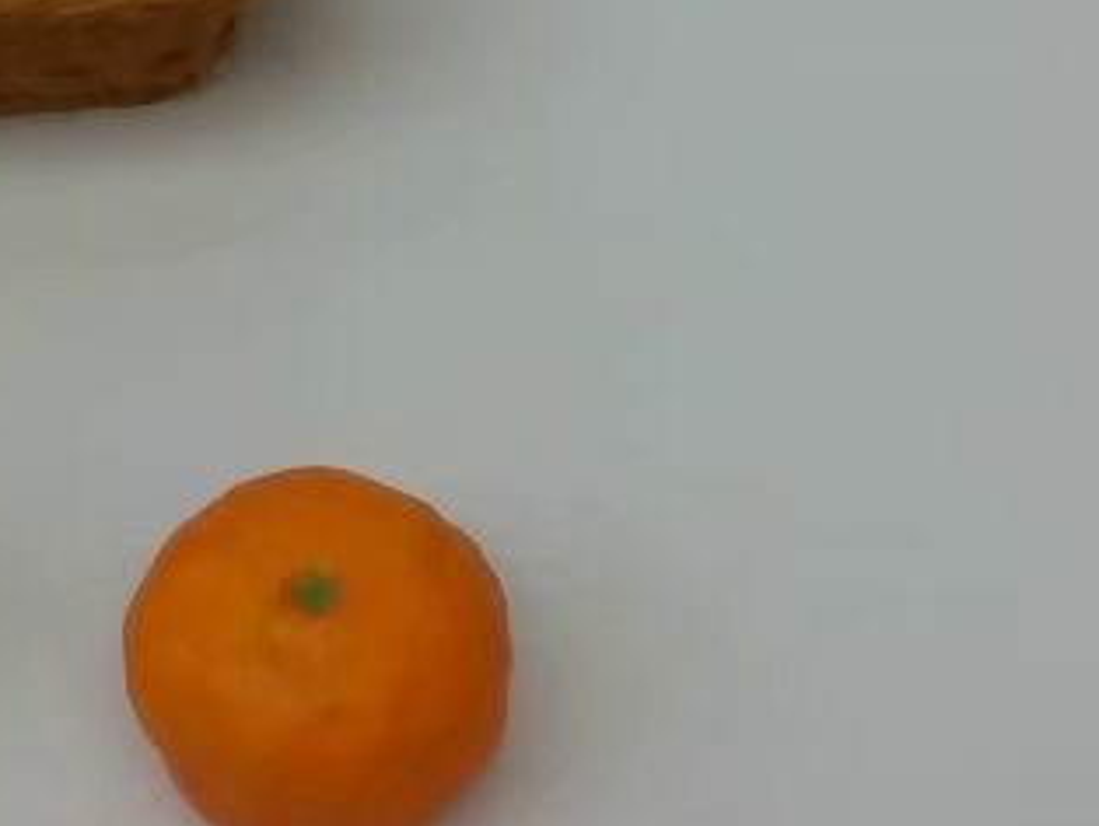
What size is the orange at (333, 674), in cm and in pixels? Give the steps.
Actual size ≈ 7.0 cm
Edges: (184, 525), (454, 795)
Size in the image = √((454 - 184)² + (795 - 525)²) = 382 px
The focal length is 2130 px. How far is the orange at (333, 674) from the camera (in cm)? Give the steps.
Depth = focal length · actual size / size in the image = 2130 · 7.0 / 382 = 39.0 cm
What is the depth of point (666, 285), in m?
0.49
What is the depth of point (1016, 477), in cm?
45.5
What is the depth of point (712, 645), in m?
0.43
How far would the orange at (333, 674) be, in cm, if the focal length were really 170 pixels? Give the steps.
Depth = focal length · actual size / size in the image = 170 · 7.0 / 382 = 3.1 cm
